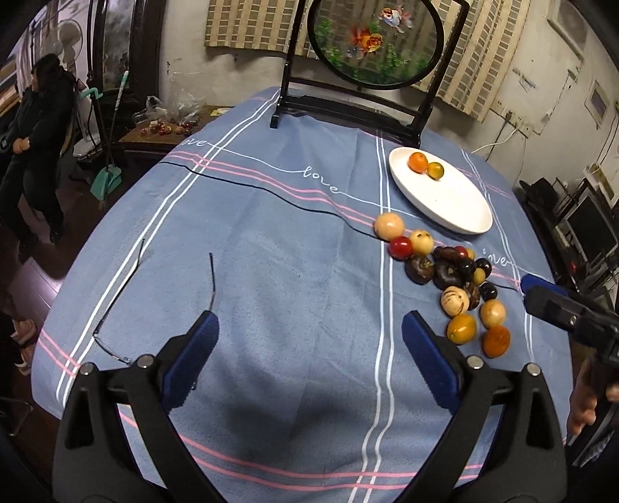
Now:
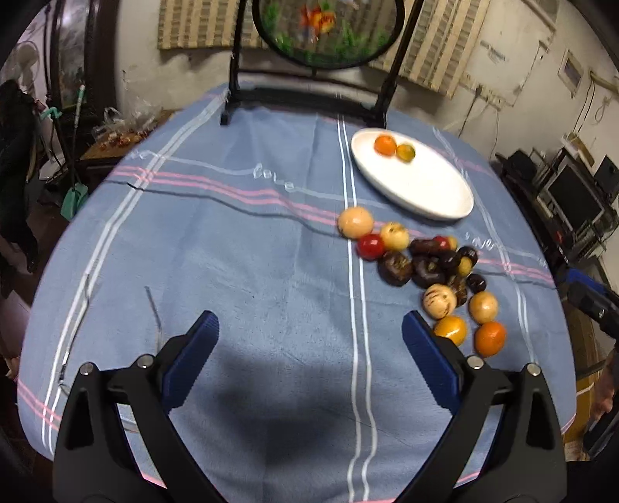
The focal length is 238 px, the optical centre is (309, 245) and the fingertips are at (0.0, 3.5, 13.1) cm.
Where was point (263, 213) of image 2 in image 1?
[311, 209]
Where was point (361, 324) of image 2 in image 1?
[388, 311]
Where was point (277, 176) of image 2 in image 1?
[324, 178]
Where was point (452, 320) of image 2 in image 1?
[464, 316]
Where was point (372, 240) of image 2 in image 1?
[402, 242]
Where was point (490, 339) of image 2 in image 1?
[496, 341]
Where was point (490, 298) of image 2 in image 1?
[499, 305]
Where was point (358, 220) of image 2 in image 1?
[391, 224]
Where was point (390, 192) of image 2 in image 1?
[420, 204]
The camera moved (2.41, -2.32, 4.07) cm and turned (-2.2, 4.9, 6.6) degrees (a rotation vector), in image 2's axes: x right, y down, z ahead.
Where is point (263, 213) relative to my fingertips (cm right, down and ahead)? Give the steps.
Match in image 1: (311, 209)
Lens distortion: small
Corrected for the turn = (311, 209) rotated by (2.2, -4.9, -6.6) degrees = (286, 201)
Disparity in x = 286 - 263 = 23 px
Pixels from centre = 286 - 309 = -23 px
Depth = (focal length * move right - pixels from centre * move ahead) / disparity = (238 * 2.41 - (-23) * 4.07) / 23 = (573.58 - (-93.61)) / 23 = 667.19 / 23 = 29.0 cm
Right of the camera = (x - centre x) * depth / focal length = (263 - 309) * 29.0 / 238 = -5.6 cm
Down from the camera = (y - centre y) * depth / focal length = (213 - 245) * 29.0 / 238 = -3.9 cm
From the fingertips = (right, down, depth) - fingertips = (-5.6, -3.9, 29.0) - (0.0, 3.5, 13.1) = (-5.6, -7.4, 15.9) cm
Is that point where the fingertips would close? no
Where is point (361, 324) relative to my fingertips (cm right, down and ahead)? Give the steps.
Match in image 1: (388, 311)
Lens distortion: small
Corrected for the turn = (388, 311) rotated by (2.2, -4.9, -6.6) degrees = (372, 292)
Disparity in y = 292 - 324 = -32 px
Pixels from centre = 292 - 245 = 47 px
Depth = (focal length * move down - pixels from centre * move ahead) / disparity = (238 * (-2.32) - 47 * 4.07) / (-32) = (-552.16 - 191.29) / (-32) = -743.45 / (-32) = 23.2 cm
Right of the camera: about 5.4 cm
Down from the camera: about 8.2 cm
From the fingertips = (right, down, depth) - fingertips = (5.4, 8.2, 23.2) - (0.0, 3.5, 13.1) = (5.4, 4.7, 10.1) cm
Is that point where the fingertips would close? no
